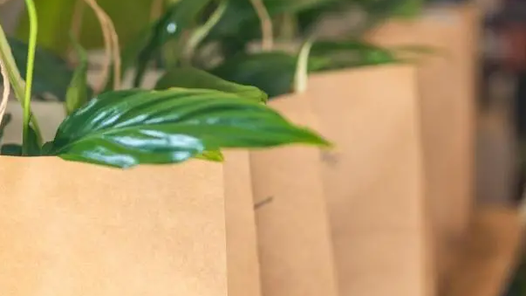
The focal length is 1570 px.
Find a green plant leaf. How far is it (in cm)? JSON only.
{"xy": [169, 127], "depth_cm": 83.2}
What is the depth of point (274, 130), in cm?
80.6
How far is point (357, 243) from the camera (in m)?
1.23
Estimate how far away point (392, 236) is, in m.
1.23
